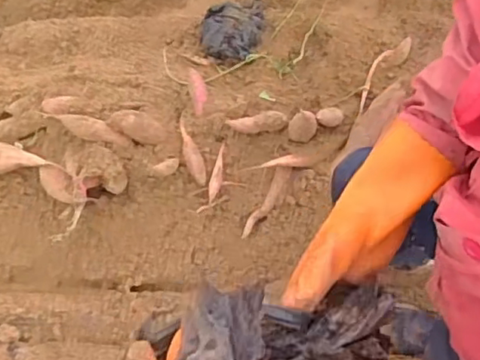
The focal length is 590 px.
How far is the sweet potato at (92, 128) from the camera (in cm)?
141.8
